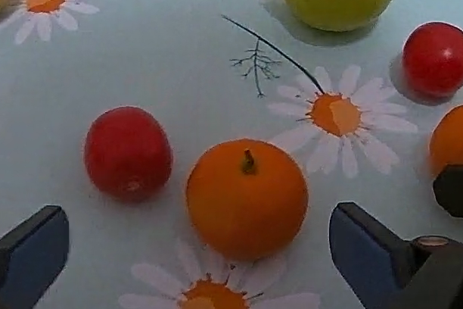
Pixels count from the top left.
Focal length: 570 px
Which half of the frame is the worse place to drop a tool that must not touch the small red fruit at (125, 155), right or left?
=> Left.
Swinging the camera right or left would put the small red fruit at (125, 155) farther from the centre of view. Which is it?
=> Right.
